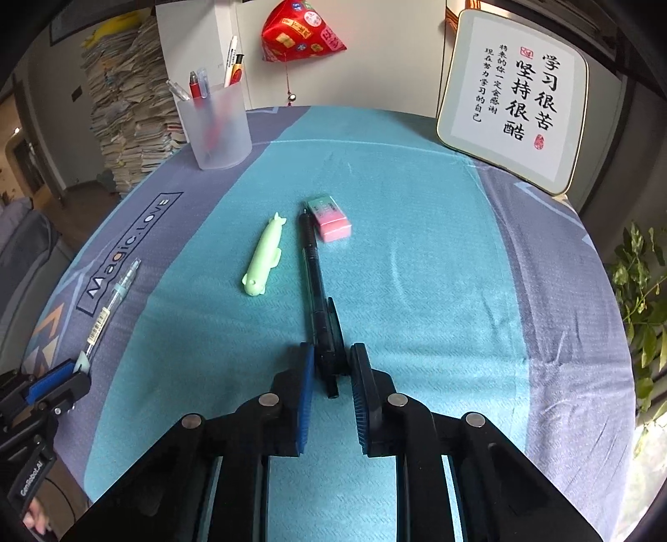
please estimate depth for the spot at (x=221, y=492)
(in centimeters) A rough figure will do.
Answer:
Depth: 4 centimeters.
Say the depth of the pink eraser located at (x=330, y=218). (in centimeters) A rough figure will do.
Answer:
Approximately 18 centimeters.
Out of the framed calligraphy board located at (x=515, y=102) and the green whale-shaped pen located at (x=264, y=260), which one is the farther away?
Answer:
It's the framed calligraphy board.
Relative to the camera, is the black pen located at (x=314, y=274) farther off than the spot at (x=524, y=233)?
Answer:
No.
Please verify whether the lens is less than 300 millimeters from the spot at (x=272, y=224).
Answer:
Yes.
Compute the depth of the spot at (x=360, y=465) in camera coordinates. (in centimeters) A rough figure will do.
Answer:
Somewhere near 9 centimeters.
